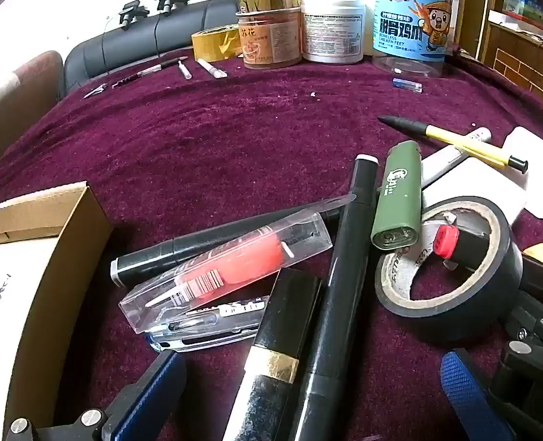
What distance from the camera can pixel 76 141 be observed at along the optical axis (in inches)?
11.63

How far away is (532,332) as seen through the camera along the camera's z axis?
0.224ft

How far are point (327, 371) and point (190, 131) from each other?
0.735ft

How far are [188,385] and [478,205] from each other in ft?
0.440

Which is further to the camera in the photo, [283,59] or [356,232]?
[283,59]

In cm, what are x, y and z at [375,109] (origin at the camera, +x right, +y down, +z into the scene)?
(9.0, -10.3, 24.7)

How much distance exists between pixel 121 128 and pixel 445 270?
1.050 feet

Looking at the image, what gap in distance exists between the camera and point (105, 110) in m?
0.344

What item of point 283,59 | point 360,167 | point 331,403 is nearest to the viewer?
point 331,403

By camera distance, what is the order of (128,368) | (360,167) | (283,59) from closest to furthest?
(128,368) → (360,167) → (283,59)

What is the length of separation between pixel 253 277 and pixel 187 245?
0.121ft

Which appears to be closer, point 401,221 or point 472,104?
point 401,221

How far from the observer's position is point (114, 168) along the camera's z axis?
0.227 m

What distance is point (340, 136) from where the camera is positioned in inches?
8.43

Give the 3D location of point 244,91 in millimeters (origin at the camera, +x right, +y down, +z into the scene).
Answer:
(-32, -141, 305)

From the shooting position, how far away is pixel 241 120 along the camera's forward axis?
24.9cm

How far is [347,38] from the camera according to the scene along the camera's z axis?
1.070 feet

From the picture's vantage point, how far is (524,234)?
5.24 inches

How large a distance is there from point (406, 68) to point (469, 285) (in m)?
0.335

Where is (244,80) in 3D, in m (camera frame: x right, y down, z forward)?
(-0.035, -0.165, 0.324)

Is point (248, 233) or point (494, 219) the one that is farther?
point (248, 233)

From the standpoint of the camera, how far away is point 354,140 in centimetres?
21.0

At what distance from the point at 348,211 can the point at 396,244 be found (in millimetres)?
24
